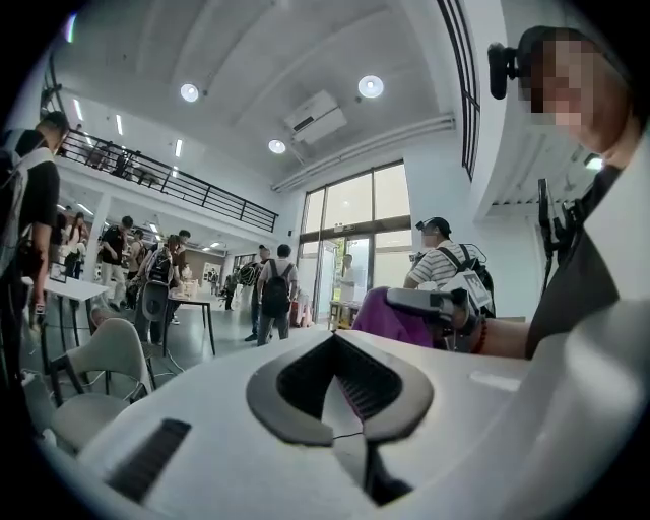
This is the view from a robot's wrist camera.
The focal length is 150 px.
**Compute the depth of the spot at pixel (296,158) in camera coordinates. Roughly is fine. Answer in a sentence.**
The spot at pixel (296,158) appears at a camera distance of 447 cm.

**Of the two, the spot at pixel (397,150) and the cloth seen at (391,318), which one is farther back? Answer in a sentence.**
Depth comparison of the spot at pixel (397,150) and the cloth seen at (391,318): the farther is the spot at pixel (397,150).

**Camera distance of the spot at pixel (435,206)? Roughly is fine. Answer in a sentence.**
The camera sees the spot at pixel (435,206) at a depth of 255 cm.

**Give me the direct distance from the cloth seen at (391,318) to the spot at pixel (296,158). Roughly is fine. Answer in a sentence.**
In the real scene, the cloth seen at (391,318) and the spot at pixel (296,158) are separated by 553 cm, point to point.

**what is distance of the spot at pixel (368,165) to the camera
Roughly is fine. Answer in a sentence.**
The spot at pixel (368,165) lies at roughly 382 cm from the camera.

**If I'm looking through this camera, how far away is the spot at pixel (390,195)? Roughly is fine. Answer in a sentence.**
From the lens, the spot at pixel (390,195) is about 341 cm away.

